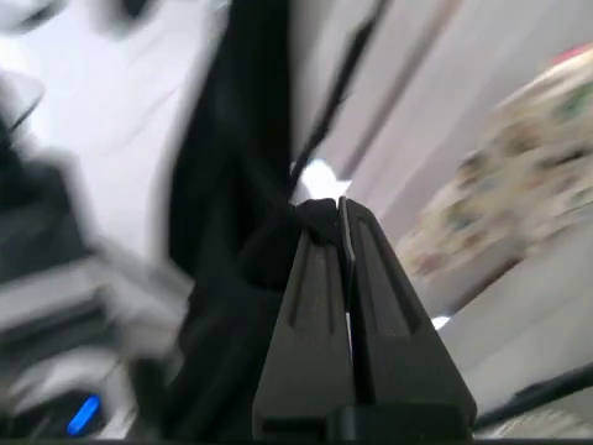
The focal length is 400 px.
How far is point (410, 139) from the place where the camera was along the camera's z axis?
1.24 metres

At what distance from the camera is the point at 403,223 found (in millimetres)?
1309

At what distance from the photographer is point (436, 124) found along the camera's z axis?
1.16 meters

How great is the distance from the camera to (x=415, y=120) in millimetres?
1210

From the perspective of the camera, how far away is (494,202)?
2.214 ft

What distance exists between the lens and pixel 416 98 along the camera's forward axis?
1185 mm

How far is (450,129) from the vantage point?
3.682 feet
